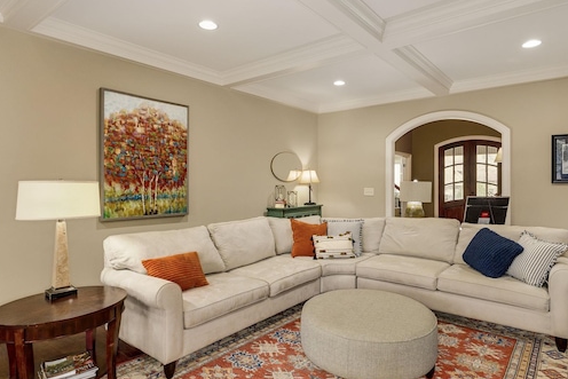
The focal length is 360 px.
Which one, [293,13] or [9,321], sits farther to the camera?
[293,13]

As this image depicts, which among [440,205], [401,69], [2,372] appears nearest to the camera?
[2,372]

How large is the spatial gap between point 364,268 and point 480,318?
3.62 ft

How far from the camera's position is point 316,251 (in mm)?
3841

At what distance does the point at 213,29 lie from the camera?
324 cm

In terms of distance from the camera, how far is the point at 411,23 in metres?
2.92

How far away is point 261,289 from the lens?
9.77ft

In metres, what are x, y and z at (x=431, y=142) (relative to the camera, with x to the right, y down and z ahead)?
(3.33, -1.06, 7.84)

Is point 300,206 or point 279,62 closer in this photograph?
point 279,62

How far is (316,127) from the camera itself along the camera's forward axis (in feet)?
20.8

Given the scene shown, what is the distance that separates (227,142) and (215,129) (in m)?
0.24

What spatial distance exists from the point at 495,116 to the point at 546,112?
0.57 metres

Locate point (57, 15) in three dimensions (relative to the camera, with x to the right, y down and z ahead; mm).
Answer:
(-1849, -1436, 3080)

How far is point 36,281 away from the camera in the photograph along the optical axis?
10.9ft

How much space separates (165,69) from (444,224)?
3497mm

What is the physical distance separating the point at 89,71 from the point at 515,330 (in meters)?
4.50

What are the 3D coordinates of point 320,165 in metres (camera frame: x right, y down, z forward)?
(0.65, -0.43, 6.34)

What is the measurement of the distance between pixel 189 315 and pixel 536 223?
4.15 metres

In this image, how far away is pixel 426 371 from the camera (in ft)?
6.84

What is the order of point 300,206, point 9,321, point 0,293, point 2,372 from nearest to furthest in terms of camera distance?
point 9,321, point 2,372, point 0,293, point 300,206

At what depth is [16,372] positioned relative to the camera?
2198 millimetres

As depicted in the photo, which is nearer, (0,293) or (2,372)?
(2,372)

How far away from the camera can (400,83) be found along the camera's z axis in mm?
4797
